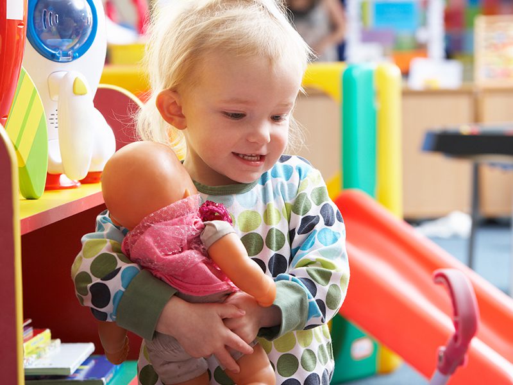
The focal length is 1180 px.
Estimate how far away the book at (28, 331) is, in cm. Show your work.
Edges: (27, 318), (27, 340)
Physical size ~ 2.8 cm
Size in the image = 340 - 318 = 22 px
Depth = focal length * physical size / size in the image = 1180 * 2.8 / 22 = 150.2 cm
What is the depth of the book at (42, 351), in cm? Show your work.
Edges: (23, 364), (61, 341)
Physical size ~ 5.6 cm
Size in the image = sqrt((61 - 23)**2 + (364 - 341)**2) = 44 px
Depth = focal length * physical size / size in the image = 1180 * 5.6 / 44 = 150.2 cm
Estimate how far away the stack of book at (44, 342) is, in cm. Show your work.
Edges: (30, 319), (30, 363)
Physical size ~ 5.7 cm
Size in the image = 363 - 319 = 44 px
Depth = focal length * physical size / size in the image = 1180 * 5.7 / 44 = 152.9 cm
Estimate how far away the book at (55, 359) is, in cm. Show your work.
Edges: (24, 374), (94, 346)
Physical size ~ 9.6 cm
Size in the image = sqrt((94 - 24)**2 + (374 - 346)**2) = 75 px
Depth = focal length * physical size / size in the image = 1180 * 9.6 / 75 = 151.0 cm
